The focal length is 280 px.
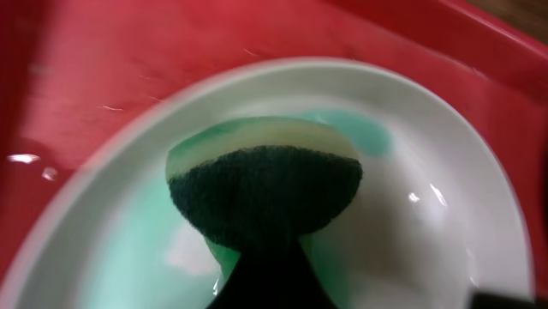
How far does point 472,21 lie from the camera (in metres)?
0.120

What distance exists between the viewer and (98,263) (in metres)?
0.093

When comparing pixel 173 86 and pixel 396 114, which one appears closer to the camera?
pixel 173 86

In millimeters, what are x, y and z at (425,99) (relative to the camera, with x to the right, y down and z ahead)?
(66, -24, 121)

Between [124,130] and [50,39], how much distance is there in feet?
0.112

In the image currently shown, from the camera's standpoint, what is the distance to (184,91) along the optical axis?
0.319 feet

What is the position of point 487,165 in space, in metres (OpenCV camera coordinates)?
(0.107, 0.005, 0.138)

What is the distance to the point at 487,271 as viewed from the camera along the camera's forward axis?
134 mm

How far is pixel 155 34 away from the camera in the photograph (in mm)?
94

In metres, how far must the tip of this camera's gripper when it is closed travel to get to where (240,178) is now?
0.030

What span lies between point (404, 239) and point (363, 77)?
75mm

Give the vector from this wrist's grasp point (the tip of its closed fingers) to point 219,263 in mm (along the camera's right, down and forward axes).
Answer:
(-19, 6, 6)

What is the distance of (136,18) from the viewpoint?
0.092m

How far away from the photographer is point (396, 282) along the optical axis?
0.124 meters

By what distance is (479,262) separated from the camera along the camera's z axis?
134 millimetres

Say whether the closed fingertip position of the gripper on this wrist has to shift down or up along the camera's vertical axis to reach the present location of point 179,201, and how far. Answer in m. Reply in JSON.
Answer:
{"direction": "up", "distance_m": 0.019}

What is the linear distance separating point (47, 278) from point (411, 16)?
0.546 ft

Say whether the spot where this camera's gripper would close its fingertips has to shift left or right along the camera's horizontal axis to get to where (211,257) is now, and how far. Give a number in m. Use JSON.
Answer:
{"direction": "left", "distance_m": 0.022}

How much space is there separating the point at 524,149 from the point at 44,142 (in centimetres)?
21.5

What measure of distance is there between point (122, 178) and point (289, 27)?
0.269ft

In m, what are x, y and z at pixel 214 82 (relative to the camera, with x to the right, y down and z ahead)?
(-0.022, -0.026, 0.100)

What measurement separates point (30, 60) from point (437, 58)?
0.515 ft

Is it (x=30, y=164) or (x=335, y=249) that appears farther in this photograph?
(x=335, y=249)

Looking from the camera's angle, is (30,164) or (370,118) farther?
(370,118)

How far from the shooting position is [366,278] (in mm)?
120
